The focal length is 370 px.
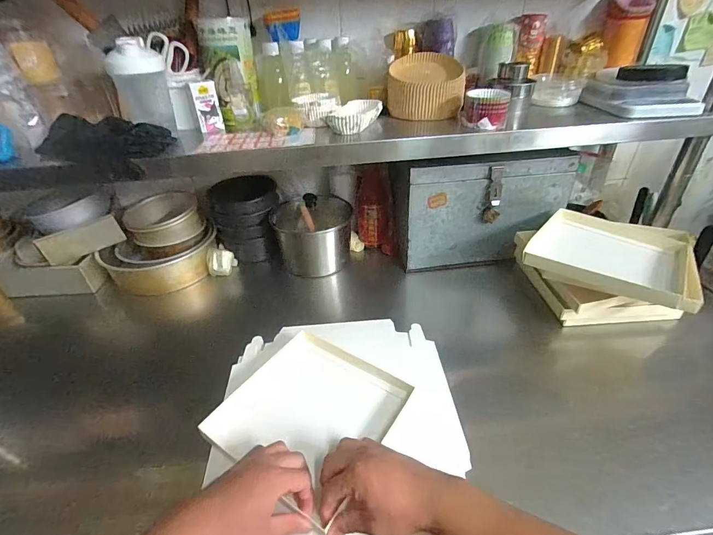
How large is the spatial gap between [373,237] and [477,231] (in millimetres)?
242

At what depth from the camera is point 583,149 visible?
38.86 inches

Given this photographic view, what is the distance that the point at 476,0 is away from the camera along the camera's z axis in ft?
2.584

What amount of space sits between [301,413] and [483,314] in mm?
575

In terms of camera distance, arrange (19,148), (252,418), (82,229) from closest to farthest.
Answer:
(252,418) < (19,148) < (82,229)

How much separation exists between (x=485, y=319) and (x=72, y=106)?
0.986m

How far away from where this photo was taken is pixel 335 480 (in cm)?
42.5

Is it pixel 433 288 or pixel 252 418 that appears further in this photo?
pixel 433 288

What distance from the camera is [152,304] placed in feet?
2.922

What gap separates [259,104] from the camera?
0.770 m

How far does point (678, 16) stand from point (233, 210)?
3.622 ft

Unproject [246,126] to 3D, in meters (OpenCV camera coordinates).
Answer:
(-0.223, -0.287, 0.752)

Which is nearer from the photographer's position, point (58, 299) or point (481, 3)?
point (481, 3)

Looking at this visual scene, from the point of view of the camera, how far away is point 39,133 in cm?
67.9

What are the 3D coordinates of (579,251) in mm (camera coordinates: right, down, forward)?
(403, -28, 670)

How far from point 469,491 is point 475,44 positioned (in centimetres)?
87.4

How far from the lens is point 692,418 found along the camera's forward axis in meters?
0.529

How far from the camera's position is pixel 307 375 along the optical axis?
0.577 meters

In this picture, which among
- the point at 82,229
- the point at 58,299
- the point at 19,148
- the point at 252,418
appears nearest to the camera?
the point at 252,418

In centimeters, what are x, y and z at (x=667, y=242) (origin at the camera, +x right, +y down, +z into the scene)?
(57.6, -4.6, 68.5)

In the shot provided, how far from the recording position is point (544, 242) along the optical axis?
67.6 centimetres

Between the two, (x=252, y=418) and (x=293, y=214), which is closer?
(x=252, y=418)

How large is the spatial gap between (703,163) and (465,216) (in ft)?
1.815
